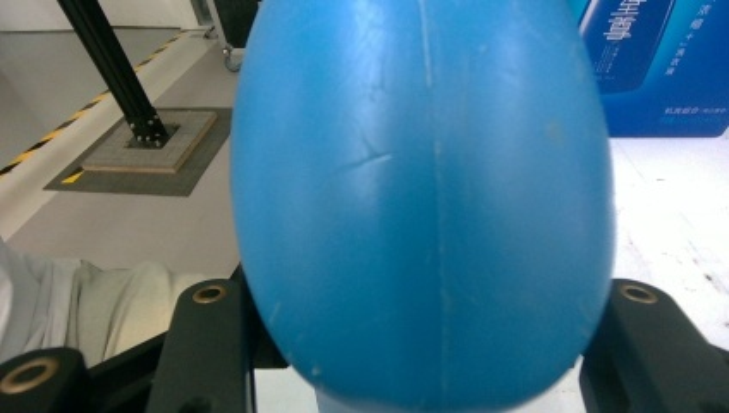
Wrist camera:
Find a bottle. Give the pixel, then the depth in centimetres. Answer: 422,198, 5.1cm
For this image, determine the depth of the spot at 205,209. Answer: 122.9cm
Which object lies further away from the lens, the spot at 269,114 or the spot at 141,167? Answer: the spot at 141,167
